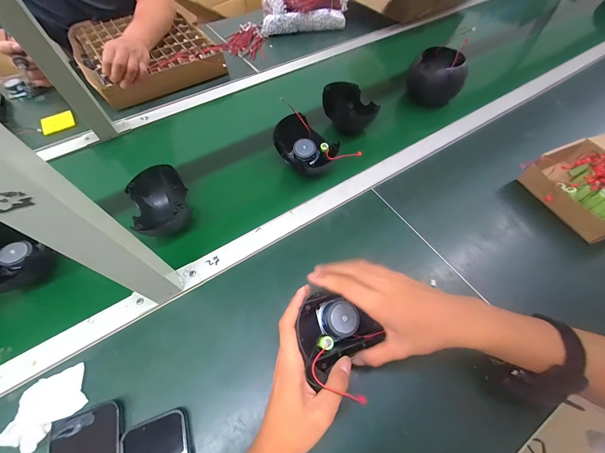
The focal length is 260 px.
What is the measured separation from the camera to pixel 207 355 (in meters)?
0.37

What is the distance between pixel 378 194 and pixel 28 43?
0.65 metres

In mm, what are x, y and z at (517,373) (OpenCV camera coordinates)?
(250, 171, 304)

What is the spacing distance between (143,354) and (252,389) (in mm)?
164

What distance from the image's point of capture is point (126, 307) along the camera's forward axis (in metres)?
0.40

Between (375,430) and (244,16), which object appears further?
(244,16)

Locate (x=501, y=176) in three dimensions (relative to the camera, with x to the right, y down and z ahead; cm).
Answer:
(43.1, -10.9, 56.5)

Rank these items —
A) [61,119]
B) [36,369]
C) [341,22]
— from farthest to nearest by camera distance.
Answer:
1. [341,22]
2. [61,119]
3. [36,369]

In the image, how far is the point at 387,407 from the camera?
1.074 feet

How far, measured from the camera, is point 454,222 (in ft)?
1.54

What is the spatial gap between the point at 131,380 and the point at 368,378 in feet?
1.04

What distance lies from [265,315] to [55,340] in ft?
0.99

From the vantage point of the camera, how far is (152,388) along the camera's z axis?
1.129 feet

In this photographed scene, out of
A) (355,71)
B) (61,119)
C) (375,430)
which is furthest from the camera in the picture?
(355,71)

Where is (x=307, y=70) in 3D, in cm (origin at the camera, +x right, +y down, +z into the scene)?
(2.2, -64.8, 108.1)

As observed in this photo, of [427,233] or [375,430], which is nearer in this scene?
[375,430]

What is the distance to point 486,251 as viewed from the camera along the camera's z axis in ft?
1.46

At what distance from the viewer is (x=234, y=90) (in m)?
0.74

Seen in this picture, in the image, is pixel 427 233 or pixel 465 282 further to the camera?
pixel 427 233

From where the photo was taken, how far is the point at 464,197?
0.50 meters

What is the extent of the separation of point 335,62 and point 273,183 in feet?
2.31

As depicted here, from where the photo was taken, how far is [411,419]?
322mm

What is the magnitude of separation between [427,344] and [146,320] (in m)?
0.38
